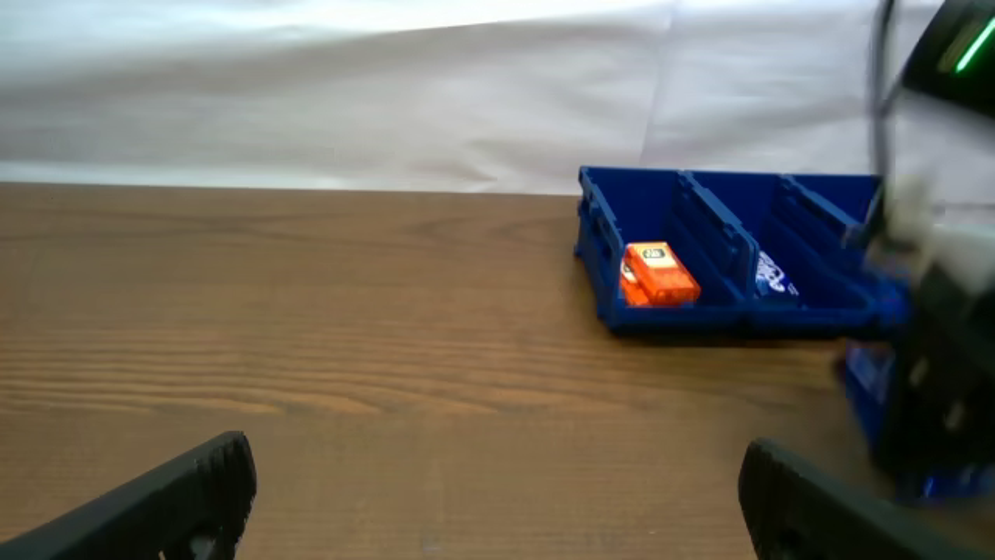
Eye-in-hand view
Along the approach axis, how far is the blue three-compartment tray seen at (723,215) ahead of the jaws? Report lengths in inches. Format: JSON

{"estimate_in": 12.3}

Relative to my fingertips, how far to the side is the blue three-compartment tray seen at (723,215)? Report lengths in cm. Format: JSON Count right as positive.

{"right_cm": 16.4}

